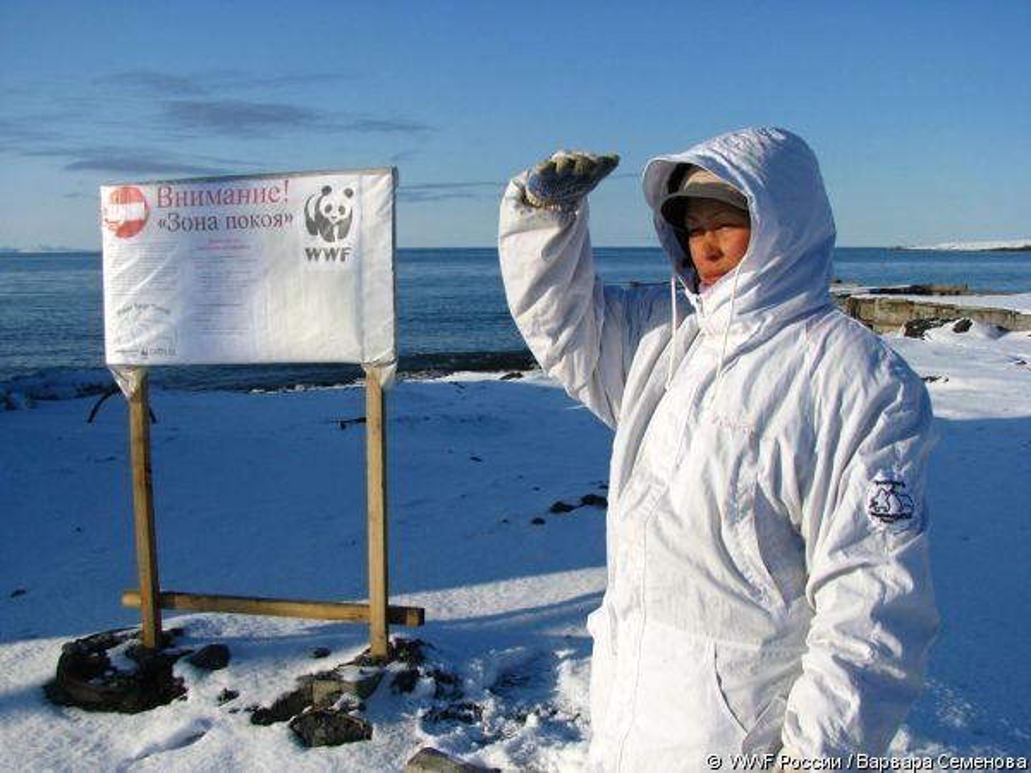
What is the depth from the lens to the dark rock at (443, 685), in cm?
424.2
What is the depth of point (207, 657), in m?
4.441
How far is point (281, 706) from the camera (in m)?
4.047
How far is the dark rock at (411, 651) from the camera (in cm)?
439.5
